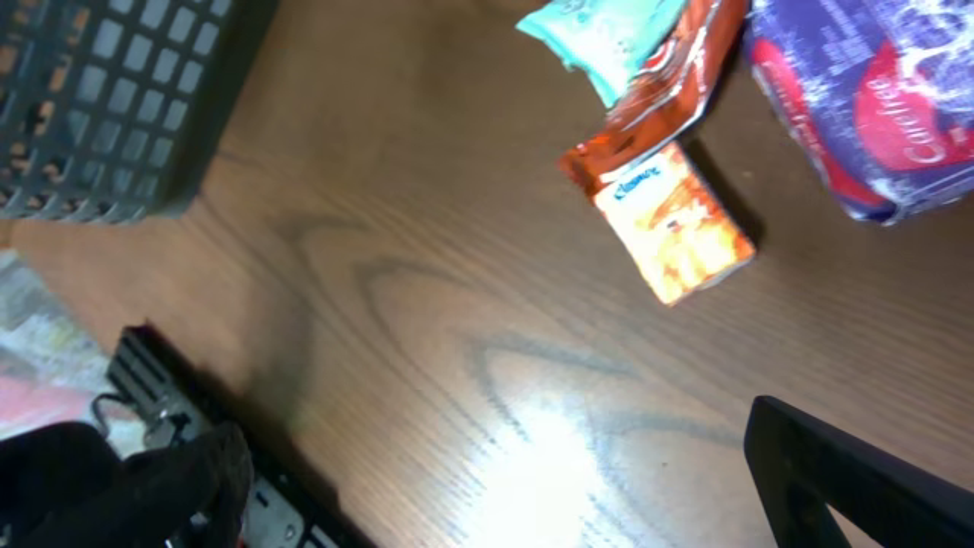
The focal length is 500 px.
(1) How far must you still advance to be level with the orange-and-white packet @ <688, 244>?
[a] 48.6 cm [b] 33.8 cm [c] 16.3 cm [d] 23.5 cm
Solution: c
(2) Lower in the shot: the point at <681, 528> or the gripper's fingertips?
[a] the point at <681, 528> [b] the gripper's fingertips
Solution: a
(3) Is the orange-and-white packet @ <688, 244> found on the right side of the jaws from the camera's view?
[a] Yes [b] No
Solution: a
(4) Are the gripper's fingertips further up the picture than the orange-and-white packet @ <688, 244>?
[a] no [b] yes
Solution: a
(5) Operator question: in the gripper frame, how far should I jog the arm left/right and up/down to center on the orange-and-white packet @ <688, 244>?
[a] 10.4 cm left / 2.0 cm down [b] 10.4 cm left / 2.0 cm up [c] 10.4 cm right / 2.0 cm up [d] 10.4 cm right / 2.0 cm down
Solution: d
